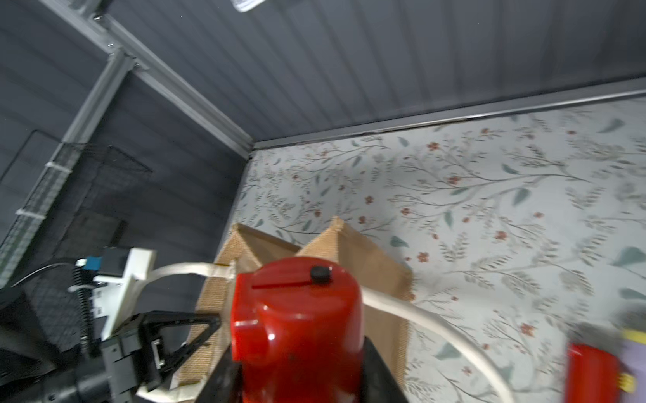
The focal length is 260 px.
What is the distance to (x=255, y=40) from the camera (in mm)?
486

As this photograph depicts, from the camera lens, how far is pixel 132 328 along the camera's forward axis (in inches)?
9.40

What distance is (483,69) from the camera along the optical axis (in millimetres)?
430

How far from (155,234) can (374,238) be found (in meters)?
0.53

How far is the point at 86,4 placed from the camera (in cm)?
48.5

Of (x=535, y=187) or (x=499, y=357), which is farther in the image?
(x=535, y=187)

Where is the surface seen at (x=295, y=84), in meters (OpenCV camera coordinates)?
(-0.063, -0.236, 0.562)

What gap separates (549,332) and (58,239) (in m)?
0.79

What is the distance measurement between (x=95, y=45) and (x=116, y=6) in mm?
95

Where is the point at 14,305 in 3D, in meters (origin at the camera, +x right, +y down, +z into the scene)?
(-0.276, 0.087, 0.213)

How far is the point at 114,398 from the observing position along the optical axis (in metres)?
0.22

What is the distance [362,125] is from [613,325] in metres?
0.47

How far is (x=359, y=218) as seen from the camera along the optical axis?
0.52 metres

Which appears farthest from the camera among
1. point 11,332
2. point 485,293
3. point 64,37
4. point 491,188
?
point 64,37

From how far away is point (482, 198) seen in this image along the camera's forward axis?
0.42 meters

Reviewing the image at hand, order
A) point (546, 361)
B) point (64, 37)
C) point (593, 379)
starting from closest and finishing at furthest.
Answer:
point (593, 379)
point (546, 361)
point (64, 37)

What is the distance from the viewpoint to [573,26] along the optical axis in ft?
1.16

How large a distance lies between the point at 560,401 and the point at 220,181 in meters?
0.79

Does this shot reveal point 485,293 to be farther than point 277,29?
No

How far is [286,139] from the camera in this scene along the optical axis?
752 mm

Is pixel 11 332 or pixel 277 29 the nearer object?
pixel 11 332

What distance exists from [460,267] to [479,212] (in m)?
0.09

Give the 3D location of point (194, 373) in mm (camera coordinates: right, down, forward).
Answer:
(-144, 179, 280)
